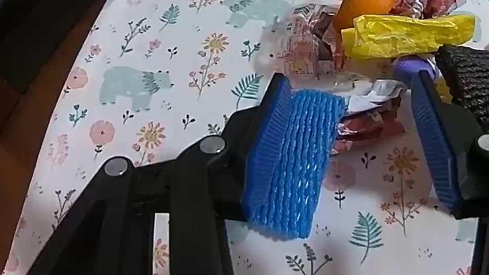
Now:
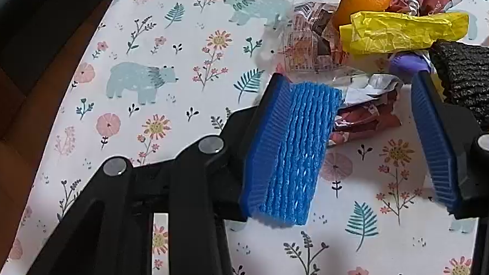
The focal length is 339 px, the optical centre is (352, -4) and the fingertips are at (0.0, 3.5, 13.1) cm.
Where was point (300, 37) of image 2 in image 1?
[301, 41]
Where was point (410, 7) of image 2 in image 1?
[414, 9]
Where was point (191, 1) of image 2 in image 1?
[187, 3]
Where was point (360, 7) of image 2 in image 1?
[363, 10]
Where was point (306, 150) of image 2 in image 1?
[308, 161]
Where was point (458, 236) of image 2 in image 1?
[465, 246]
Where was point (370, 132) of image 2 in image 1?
[374, 140]
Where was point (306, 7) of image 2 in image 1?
[306, 9]
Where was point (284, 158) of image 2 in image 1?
[285, 169]
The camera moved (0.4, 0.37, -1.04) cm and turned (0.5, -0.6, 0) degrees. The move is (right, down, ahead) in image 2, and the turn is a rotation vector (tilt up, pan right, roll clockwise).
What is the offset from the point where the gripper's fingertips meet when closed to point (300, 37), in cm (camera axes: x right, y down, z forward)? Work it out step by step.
Same point in image 1: (301, 41)
Lens distortion: small
Without the rotation = (301, 41) rotated by (-0.5, 0.6, 0) degrees = (305, 44)
Parallax in y = 44 - 37 = 7 px, too small to triangulate
Depth ≈ 24.4 cm
Right of the camera = (x - centre x) · depth / focal length = (300 - 352) · 24.4 / 339 = -3.7 cm
Down from the camera = (y - centre y) · depth / focal length = (37 - (-4)) · 24.4 / 339 = 3.0 cm
From the fingertips = (right, down, depth) - fingertips = (-3.7, 3.0, 24.4) - (0.0, 3.5, 13.1) = (-3.7, -0.5, 11.3) cm
If I closed now, would that point be between the fingertips? no
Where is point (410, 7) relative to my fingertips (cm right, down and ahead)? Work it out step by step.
Same point in image 1: (414, 9)
Lens distortion: small
Without the rotation = (414, 9) rotated by (-0.5, 0.6, 0) degrees = (418, 12)
Parallax in x = 418 - 410 = 8 px, too small to triangulate
Depth ≈ 27.4 cm
Right of the camera = (x - centre x) · depth / focal length = (410 - 352) · 27.4 / 339 = 4.7 cm
Down from the camera = (y - centre y) · depth / focal length = (7 - (-4)) · 27.4 / 339 = 0.9 cm
From the fingertips = (right, down, depth) - fingertips = (4.7, 0.9, 27.4) - (0.0, 3.5, 13.1) = (4.7, -2.6, 14.3) cm
If I closed now, would that point be between the fingertips? no
